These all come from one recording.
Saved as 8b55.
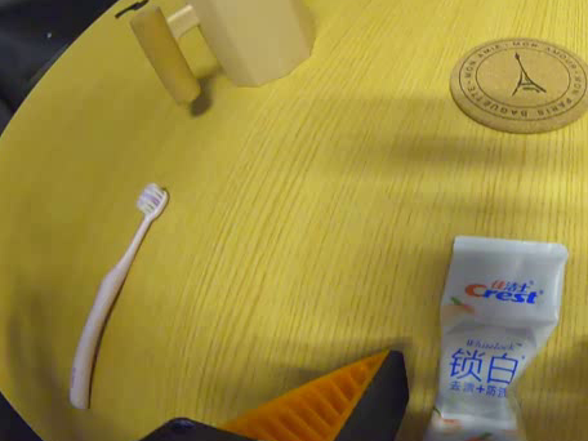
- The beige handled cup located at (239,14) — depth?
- 0.249 metres
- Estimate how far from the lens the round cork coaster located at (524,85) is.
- 0.212 metres
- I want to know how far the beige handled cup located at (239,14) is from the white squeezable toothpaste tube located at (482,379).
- 0.269 metres
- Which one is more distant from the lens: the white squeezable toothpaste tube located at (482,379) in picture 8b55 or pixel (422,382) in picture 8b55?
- pixel (422,382) in picture 8b55
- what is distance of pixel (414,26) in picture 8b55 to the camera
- 0.283 metres
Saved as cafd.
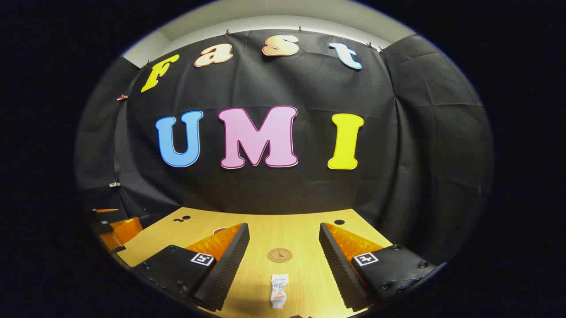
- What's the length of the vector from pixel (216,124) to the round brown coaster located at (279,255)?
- 0.681 metres
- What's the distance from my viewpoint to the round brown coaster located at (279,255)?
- 0.413 metres
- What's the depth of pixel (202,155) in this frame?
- 0.620 metres
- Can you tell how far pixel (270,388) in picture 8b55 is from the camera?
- 0.192 metres
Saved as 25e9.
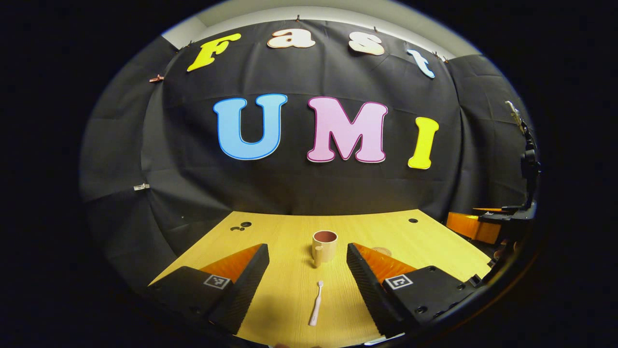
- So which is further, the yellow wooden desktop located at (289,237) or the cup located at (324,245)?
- the yellow wooden desktop
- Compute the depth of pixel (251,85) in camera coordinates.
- 0.521 metres
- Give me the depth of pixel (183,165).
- 0.566 metres
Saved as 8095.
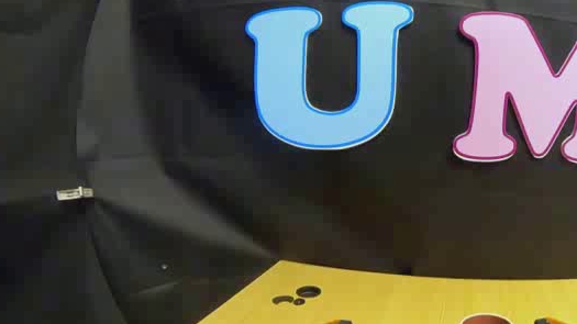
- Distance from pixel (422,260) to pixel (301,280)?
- 0.270 metres
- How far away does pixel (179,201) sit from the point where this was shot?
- 0.781 metres
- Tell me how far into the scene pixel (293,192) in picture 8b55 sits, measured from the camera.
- 0.242 metres
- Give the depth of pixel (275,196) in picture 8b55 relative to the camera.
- 0.246 metres
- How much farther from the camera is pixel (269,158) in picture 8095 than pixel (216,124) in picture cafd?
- 0.143 metres
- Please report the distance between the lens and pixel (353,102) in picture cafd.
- 0.611 metres
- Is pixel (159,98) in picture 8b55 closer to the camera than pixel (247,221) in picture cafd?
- yes
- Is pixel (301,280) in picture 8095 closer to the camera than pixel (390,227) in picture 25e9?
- no
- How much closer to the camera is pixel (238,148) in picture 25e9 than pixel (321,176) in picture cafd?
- 0.093 metres
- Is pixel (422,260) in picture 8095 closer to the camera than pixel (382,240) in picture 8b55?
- no
